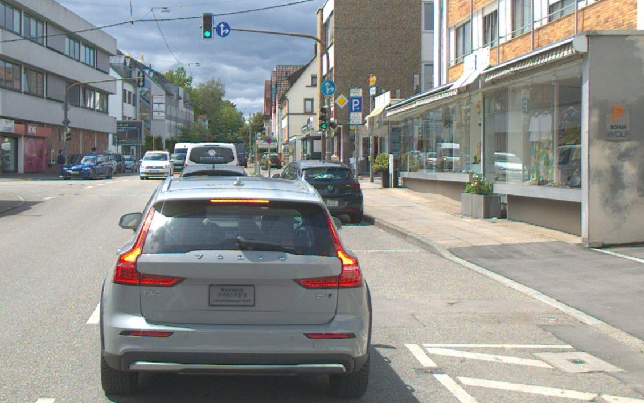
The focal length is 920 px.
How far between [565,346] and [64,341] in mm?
4517

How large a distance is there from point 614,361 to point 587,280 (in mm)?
4535

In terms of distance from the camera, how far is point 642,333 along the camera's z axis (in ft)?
29.6

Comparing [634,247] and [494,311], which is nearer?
[494,311]

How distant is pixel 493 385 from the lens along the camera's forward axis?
7093mm

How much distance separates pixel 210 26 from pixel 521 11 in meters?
12.7

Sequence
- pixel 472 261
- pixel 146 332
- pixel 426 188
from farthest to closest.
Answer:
pixel 426 188, pixel 472 261, pixel 146 332

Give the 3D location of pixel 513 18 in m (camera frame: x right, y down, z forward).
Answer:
(5.93, -5.42, 28.96)

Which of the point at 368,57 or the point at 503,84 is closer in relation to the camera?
the point at 503,84

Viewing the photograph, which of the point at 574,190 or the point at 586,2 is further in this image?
the point at 586,2

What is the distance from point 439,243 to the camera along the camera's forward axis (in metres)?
16.5

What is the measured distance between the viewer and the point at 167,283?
5.66 m

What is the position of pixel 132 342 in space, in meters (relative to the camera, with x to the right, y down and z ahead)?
(-1.16, 0.82, 5.57)

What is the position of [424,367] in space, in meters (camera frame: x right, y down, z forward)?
(0.84, 1.30, 7.72)

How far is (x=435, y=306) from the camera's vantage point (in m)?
10.6

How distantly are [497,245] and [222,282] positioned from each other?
1099cm

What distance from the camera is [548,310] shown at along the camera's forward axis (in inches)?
416

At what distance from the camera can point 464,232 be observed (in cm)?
1817

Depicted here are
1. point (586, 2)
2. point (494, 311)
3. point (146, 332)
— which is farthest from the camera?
point (586, 2)

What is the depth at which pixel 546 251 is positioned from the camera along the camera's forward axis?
1541 cm

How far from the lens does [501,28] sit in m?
29.9

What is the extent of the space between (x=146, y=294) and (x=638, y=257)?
10.4 m

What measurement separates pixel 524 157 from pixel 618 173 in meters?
5.56
